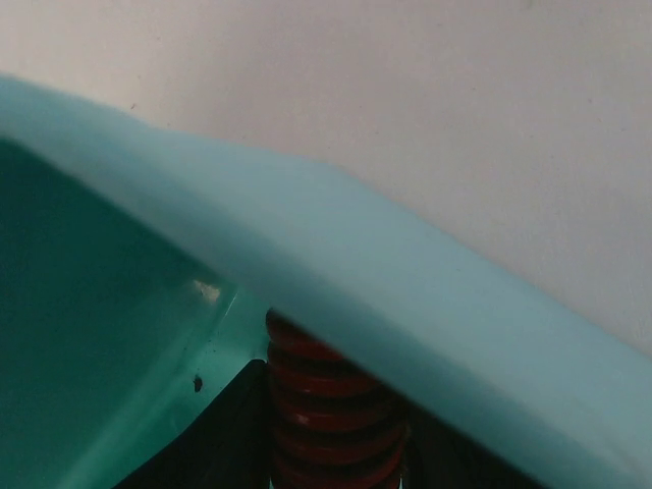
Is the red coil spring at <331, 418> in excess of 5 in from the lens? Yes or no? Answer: no
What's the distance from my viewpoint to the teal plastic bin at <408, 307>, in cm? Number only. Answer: 9.6
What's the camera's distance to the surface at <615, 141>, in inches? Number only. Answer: 3.1
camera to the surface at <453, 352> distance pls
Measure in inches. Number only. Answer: 3.7
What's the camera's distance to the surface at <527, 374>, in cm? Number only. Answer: 9.6
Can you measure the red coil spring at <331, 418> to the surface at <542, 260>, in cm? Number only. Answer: 5.7
